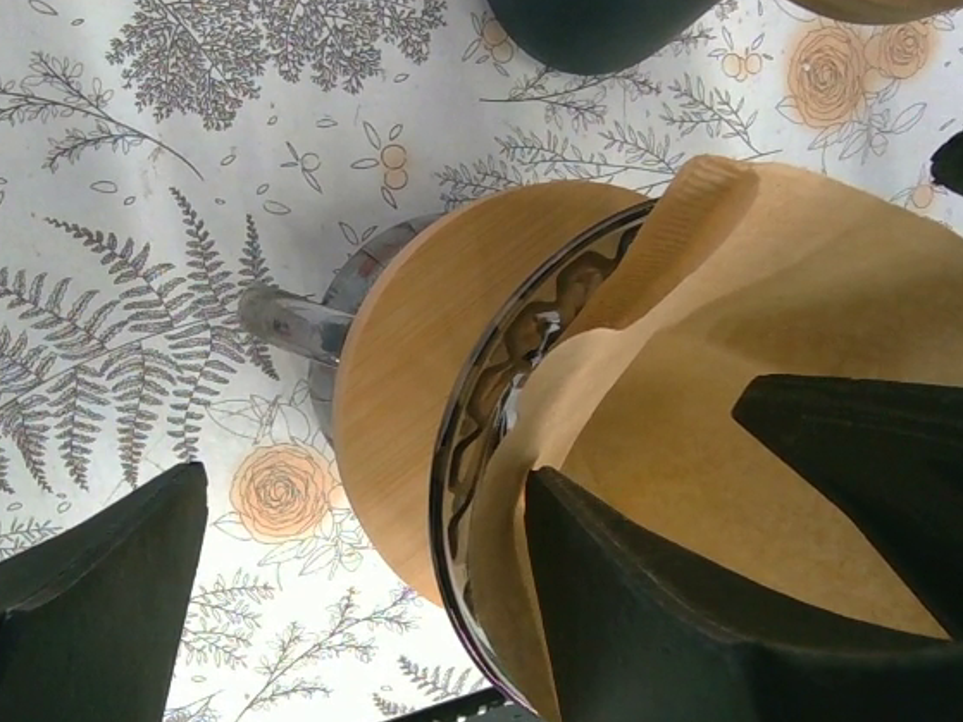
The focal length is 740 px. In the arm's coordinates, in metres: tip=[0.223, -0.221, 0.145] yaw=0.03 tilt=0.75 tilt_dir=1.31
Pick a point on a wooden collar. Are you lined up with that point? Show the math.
Wooden collar: pixel (410, 397)
Spot straight below the gripper: (332, 438)
Offset right in the picture ≈ 0.018 m
Offset up in the picture ≈ 0.010 m
Picture right, in the arm's axes = (cos(yaw), sin(yaw)) = (cos(0.03), sin(0.03)) = (1.000, 0.030)
Picture up, in the arm's axes = (-sin(yaw), cos(yaw)) = (-0.030, 1.000)
Move = offset right × picture right + offset up × picture up = 0.018 × (1.000, 0.030) + 0.010 × (-0.030, 1.000) = (0.018, 0.011) m
Target = tip + move = (0.223, -0.221) + (0.018, 0.011) = (0.241, -0.210) m
Distance to move = √(0.018² + 0.011²) = 0.021 m
Lined up (within 0.02 m)? 0.021 ≥ 0.02, so no
